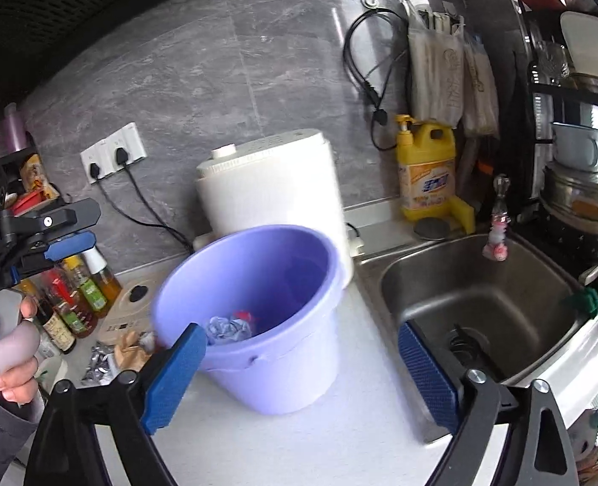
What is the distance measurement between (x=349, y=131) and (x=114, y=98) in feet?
1.75

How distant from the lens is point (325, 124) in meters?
0.50

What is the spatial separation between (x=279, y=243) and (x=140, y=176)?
1.332ft

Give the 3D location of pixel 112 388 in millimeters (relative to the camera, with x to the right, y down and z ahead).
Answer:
(-62, 48, 60)

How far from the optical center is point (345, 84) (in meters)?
0.47

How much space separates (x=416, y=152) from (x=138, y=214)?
2.094ft

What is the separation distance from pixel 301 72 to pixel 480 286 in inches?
24.47

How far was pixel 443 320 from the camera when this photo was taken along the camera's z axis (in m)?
0.49

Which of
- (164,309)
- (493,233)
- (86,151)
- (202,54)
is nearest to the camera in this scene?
(164,309)

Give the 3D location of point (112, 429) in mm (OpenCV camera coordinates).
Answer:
(-52, 51, 43)

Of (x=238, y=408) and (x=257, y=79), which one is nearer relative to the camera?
(x=238, y=408)

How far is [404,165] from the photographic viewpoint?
499 mm

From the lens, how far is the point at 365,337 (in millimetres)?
336

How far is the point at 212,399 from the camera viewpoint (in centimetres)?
29.6

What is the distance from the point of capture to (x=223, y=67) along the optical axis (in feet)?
1.39

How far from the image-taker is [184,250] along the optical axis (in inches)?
23.52

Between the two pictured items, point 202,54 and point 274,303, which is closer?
point 274,303

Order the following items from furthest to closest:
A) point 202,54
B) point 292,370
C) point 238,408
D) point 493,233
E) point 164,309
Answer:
point 202,54, point 493,233, point 238,408, point 164,309, point 292,370

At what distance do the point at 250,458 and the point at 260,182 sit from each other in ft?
1.09

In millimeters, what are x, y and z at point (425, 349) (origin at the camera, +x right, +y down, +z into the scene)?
(47, 39, 83)

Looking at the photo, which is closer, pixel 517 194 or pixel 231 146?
pixel 231 146

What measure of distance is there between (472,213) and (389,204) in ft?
0.67

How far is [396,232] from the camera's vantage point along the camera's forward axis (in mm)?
549
